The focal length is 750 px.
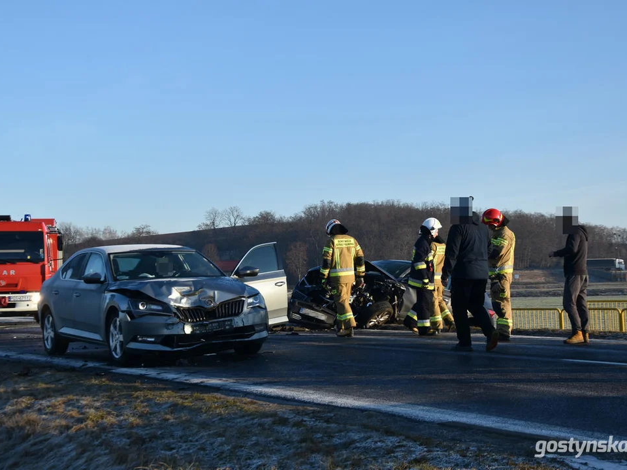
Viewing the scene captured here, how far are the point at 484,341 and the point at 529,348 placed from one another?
1.33 m

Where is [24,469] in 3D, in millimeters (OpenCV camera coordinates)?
(-2239, 1814, 5778)

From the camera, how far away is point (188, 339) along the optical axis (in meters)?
8.86

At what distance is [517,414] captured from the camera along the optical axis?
5.42 meters

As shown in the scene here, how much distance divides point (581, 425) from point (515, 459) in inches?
47.4

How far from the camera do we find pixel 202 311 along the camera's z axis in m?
9.04

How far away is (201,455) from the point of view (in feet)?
15.7

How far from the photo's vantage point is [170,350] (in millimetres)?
8821

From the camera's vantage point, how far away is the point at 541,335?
41.3 ft

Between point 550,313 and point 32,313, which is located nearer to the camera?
point 32,313

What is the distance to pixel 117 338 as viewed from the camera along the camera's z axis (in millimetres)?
9181

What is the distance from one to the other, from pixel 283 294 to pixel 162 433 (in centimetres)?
732

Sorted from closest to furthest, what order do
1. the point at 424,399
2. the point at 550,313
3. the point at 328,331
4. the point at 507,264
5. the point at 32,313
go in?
the point at 424,399
the point at 507,264
the point at 328,331
the point at 32,313
the point at 550,313

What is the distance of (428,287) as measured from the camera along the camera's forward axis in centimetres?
1173

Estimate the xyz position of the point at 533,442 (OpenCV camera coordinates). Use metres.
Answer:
(1.32, 1.25, 4.47)

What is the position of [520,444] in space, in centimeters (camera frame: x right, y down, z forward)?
(123, 125, 442)

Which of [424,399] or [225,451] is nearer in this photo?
[225,451]

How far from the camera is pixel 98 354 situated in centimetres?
1110

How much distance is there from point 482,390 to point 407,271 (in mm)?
9298

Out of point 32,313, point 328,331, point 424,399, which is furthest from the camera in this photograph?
point 32,313

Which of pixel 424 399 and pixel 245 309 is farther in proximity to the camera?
pixel 245 309

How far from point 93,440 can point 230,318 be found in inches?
145

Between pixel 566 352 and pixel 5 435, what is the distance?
654 cm
